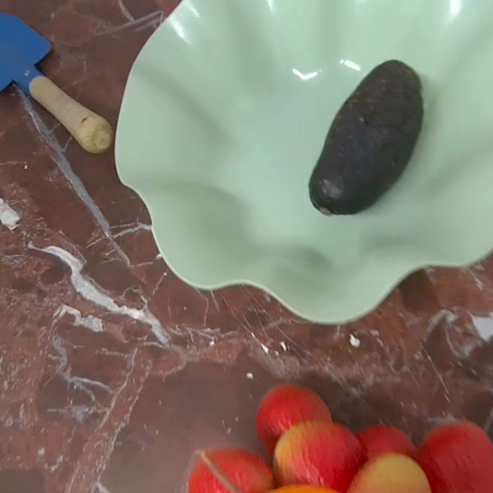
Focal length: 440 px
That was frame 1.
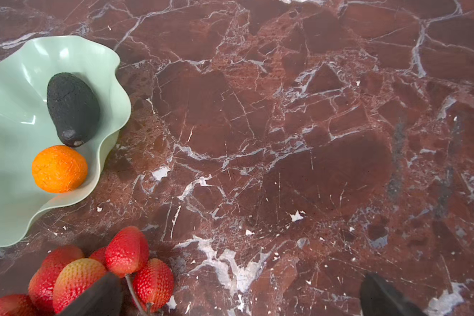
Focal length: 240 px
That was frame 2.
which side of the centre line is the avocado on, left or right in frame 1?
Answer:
right
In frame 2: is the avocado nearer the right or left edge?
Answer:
left
